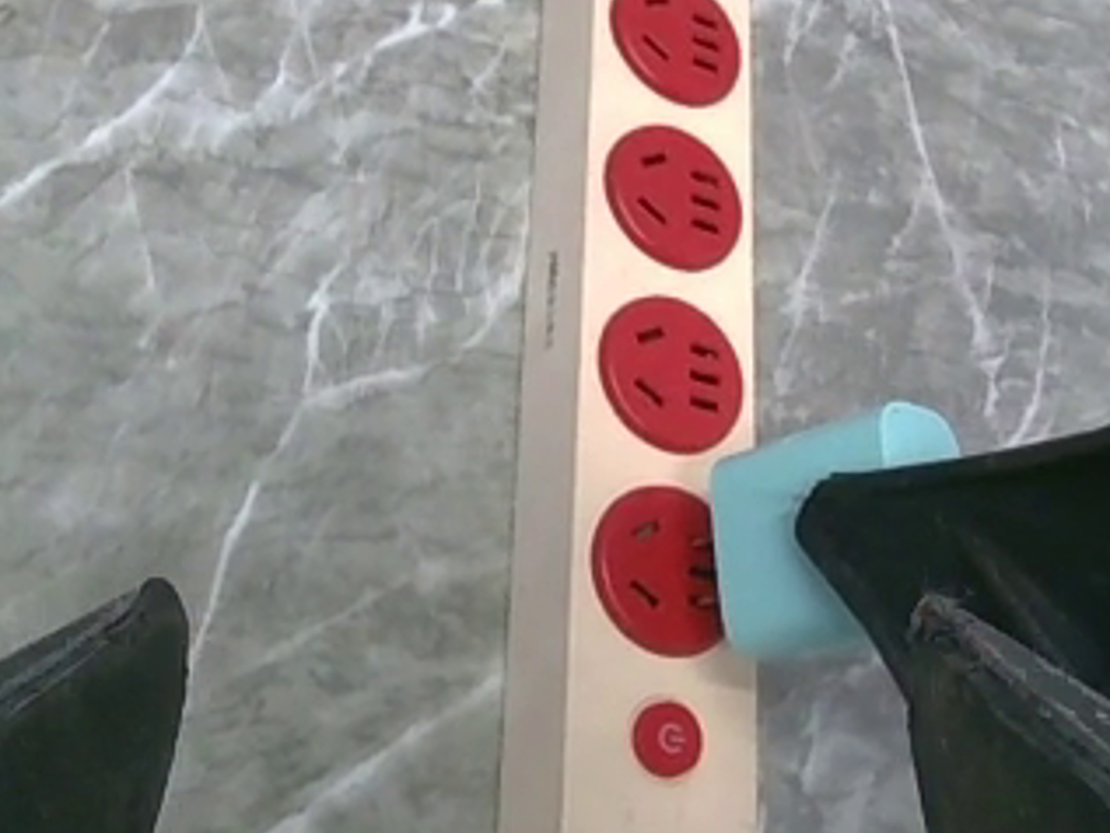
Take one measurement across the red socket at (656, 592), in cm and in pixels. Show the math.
True size ≈ 3.6 cm
Opposite edges: (644, 487), (664, 657)
Size in the image = √((664 − 644)² + (657 − 487)²) = 171 px
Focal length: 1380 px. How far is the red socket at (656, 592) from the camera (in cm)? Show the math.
Distance = focal length × true size / size in the image = 1380 × 3.6 / 171 = 29.1 cm
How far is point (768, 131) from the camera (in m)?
0.38
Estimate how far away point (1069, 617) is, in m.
0.20
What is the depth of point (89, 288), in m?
0.27
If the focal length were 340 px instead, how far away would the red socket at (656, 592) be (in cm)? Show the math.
Distance = focal length × true size / size in the image = 340 × 3.6 / 171 = 7.2 cm
